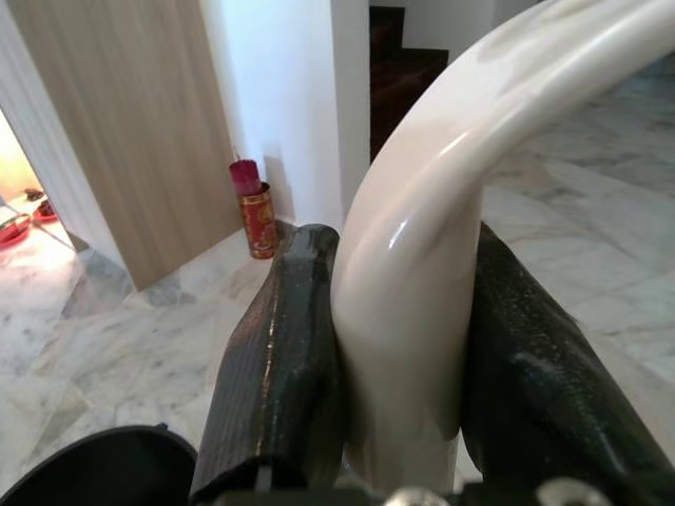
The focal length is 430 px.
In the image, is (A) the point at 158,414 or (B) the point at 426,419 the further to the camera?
(A) the point at 158,414

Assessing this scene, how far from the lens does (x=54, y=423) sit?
926 millimetres

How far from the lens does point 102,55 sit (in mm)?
975

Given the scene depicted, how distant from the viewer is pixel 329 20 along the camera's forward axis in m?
0.918

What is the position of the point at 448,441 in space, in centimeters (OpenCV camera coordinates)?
(1.9, 3.3, 7.4)

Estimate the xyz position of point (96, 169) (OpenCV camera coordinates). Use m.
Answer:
(-0.594, -0.192, 1.043)

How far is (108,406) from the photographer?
94.8 cm

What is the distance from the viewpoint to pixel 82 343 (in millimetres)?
1100

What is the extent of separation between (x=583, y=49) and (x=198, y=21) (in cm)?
127.3

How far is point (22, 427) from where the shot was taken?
3.032ft

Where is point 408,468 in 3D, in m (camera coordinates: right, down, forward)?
(0.012, 0.037, 0.072)

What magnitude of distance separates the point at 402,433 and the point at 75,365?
120.4 cm

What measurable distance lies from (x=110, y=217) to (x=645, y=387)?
130.6 cm

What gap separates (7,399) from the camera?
98.1 centimetres

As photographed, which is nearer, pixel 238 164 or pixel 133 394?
pixel 133 394

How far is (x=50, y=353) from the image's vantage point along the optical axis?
1078 millimetres

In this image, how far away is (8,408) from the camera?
0.961m

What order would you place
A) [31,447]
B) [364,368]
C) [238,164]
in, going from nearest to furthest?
[364,368] → [31,447] → [238,164]

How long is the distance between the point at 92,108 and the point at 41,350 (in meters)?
0.625

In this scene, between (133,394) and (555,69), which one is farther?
(133,394)

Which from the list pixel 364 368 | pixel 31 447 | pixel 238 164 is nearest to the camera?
pixel 364 368
